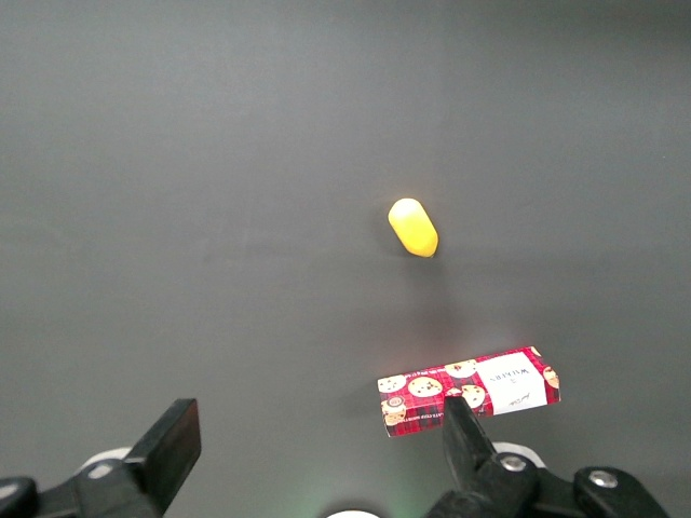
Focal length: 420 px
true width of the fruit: 47 millimeters
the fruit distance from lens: 536 millimeters
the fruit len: 88 millimeters
